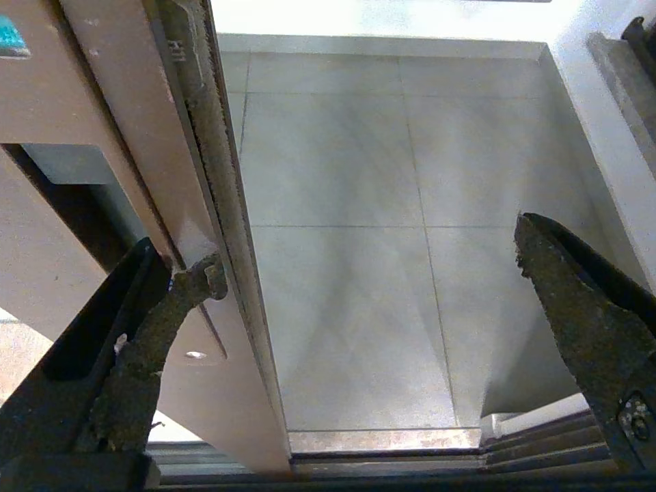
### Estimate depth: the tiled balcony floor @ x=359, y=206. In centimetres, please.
134.6 cm.

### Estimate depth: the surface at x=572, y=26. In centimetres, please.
151.2 cm.

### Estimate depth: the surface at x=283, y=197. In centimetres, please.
134.7 cm.

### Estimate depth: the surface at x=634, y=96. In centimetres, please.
126.4 cm.

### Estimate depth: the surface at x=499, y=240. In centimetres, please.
131.9 cm.

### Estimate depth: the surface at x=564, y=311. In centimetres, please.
9.7 cm.

